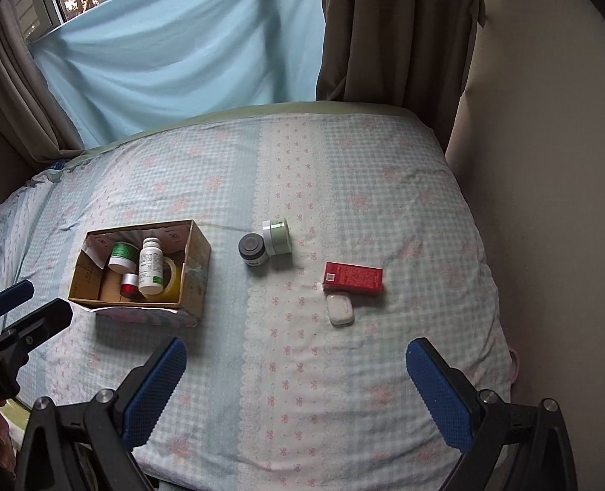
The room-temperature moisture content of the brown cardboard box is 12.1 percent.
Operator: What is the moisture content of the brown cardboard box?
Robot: 12.1 percent
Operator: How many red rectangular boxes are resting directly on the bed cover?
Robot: One red box
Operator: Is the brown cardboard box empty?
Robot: No, it is not.
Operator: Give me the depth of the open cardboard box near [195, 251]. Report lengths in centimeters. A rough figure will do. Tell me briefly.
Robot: I'd say 45 cm.
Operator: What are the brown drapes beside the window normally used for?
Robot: They are normally used to block light and provide privacy.
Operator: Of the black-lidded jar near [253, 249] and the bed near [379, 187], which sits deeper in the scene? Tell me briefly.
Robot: The bed is deeper.
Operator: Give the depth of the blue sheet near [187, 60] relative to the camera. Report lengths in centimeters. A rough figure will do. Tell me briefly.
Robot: 77 cm from the camera.
